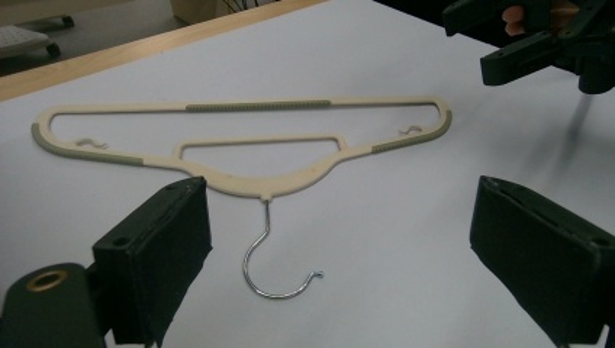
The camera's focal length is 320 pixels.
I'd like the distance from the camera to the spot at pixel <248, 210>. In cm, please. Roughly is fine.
24
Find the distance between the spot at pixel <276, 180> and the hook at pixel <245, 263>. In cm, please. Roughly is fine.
8
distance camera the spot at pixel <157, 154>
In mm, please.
277
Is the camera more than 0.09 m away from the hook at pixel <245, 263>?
Yes
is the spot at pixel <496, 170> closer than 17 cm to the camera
No
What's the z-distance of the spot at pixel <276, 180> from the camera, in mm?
263
